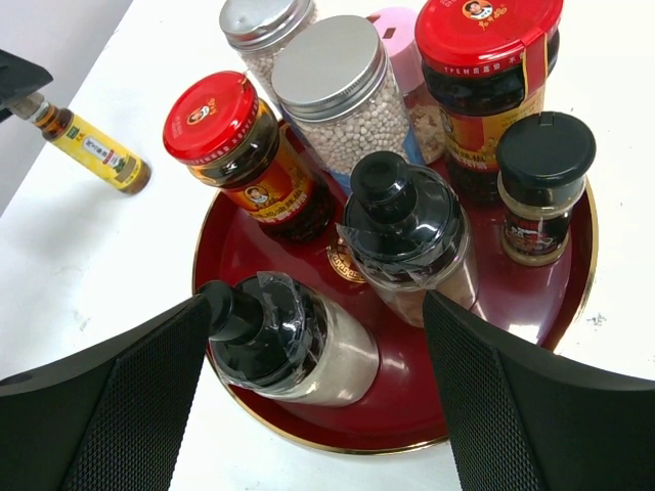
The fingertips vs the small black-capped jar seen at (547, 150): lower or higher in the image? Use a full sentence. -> The fingertips are lower in the image.
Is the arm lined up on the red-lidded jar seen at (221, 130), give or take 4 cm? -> No
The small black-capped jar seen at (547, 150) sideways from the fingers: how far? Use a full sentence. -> I need to move sideways to line up with the small black-capped jar seen at (547, 150), and the move is 10.3 cm to the right.
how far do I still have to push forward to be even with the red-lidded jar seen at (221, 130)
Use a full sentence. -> Only counting the approach direction, the red-lidded jar seen at (221, 130) is forward of the fingertip plane by 11.5 cm.
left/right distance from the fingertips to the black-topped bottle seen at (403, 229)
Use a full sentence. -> The side-to-side move that centers the gripper on the black-topped bottle seen at (403, 229) is 3.9 cm to the right.
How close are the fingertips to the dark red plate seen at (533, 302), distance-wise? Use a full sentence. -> The gap from the gripper tips to the dark red plate is around 17.2 cm.
